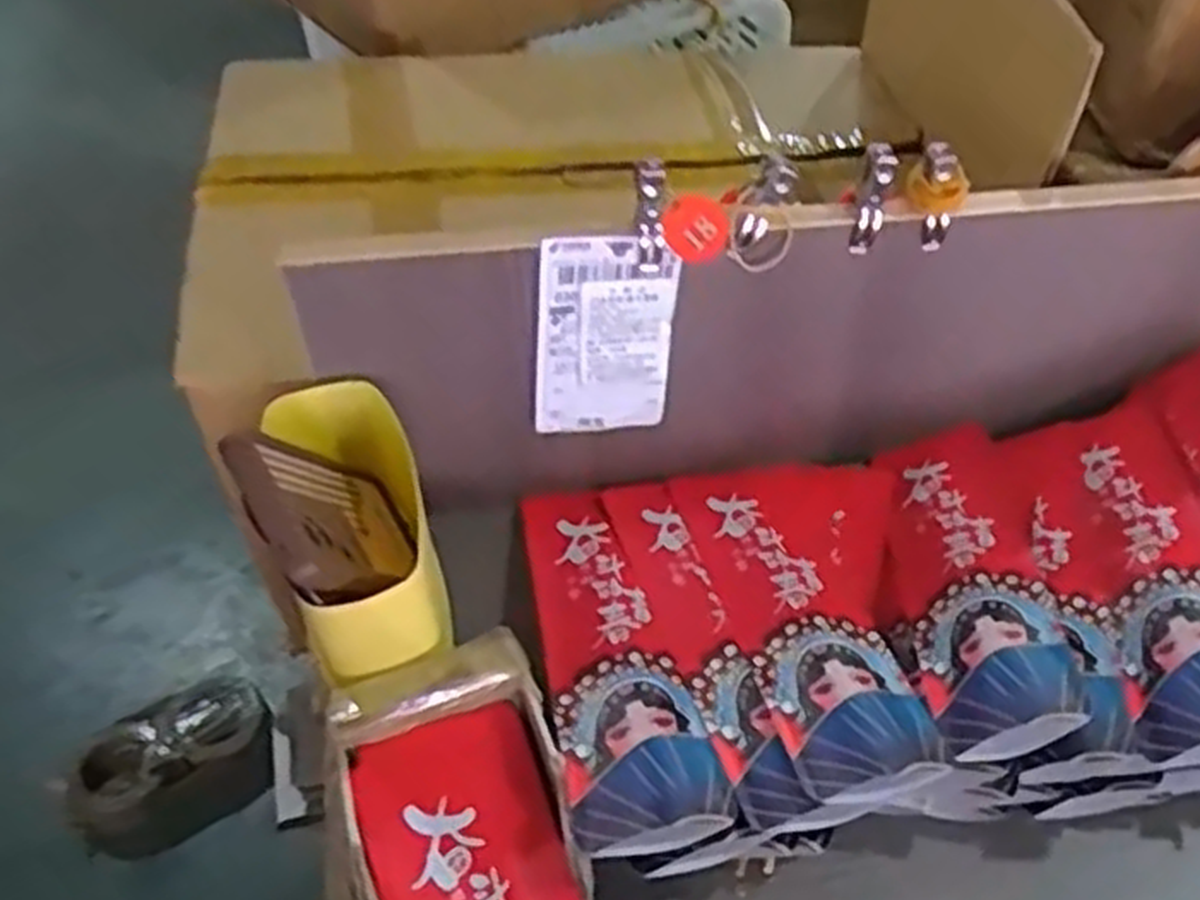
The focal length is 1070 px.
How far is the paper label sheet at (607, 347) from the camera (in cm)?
60.5
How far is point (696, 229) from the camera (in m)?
0.56
